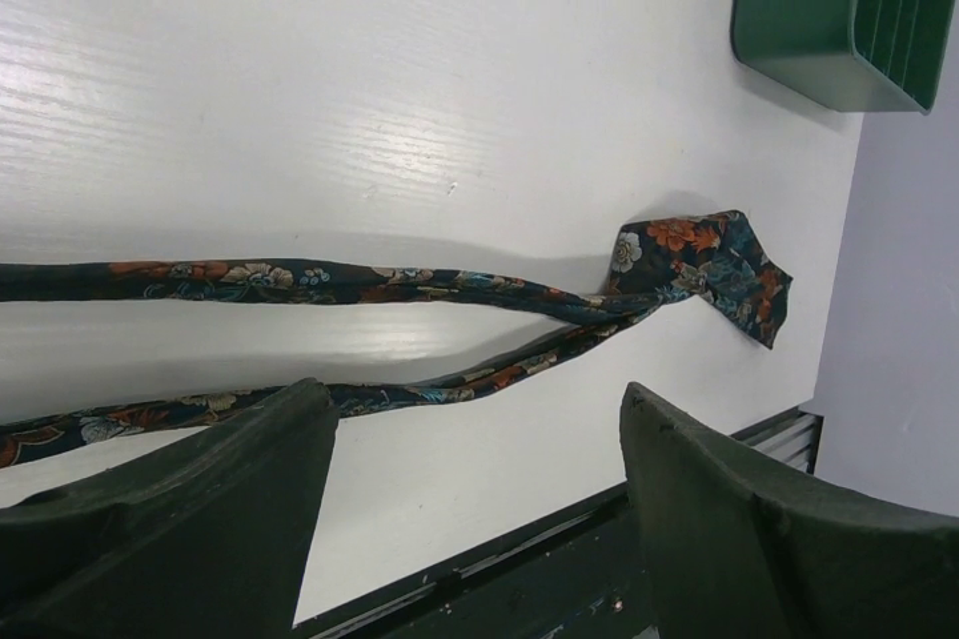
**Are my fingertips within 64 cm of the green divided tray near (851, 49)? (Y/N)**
Y.

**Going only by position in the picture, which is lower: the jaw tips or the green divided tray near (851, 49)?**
The jaw tips.

